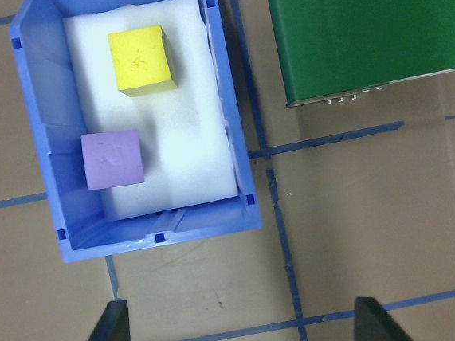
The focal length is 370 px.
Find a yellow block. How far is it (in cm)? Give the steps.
Position in the image: (139, 51)
Edges: (114, 66), (170, 56)
Apparent size = √((170 - 114)² + (66 - 56)²) = 57 px
Actual size ≈ 6.2 cm
Distance from the camera = focal length · actual size / apparent size = 370 · 6.2 / 57 = 40.2 cm
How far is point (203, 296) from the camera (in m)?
0.51
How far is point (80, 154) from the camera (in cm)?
43.2
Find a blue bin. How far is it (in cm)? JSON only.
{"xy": [86, 237], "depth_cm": 40.4}
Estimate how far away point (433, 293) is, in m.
0.49
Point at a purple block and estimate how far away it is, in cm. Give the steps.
Position in the image: (113, 162)
Edges: (84, 163), (140, 155)
Apparent size = √((140 - 84)² + (163 - 155)²) = 57 px
Actual size ≈ 6.0 cm
Distance from the camera = focal length · actual size / apparent size = 370 · 6.0 / 57 = 38.9 cm
